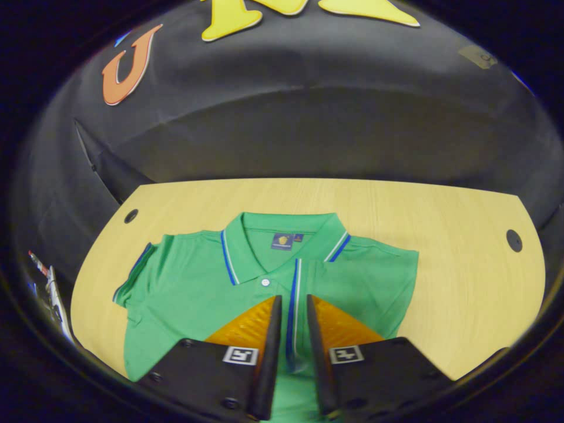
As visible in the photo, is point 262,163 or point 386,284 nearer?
point 386,284

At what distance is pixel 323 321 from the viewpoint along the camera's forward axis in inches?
3.81

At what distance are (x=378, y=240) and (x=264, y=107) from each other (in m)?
0.279

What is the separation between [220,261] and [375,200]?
25.9cm

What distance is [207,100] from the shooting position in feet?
0.842

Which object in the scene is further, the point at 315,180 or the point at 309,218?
the point at 315,180

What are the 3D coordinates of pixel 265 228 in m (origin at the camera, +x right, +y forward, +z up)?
(-0.024, 0.269, -0.028)

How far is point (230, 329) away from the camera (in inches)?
3.37

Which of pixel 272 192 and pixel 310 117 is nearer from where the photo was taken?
pixel 310 117

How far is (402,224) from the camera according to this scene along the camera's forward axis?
23.1cm

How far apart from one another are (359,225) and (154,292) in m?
0.325

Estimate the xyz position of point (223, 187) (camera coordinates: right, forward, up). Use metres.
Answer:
(-0.124, 0.384, 0.059)

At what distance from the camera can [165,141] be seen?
0.344m

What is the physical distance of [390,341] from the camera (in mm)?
56

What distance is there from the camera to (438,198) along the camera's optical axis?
25.0 centimetres

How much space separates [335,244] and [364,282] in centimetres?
6.7

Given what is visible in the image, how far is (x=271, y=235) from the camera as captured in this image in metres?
0.258

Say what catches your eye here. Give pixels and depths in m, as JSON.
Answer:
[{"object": "green polo shirt", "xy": [191, 293], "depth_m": 0.202}, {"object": "wooden table", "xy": [443, 235], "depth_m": 0.197}]
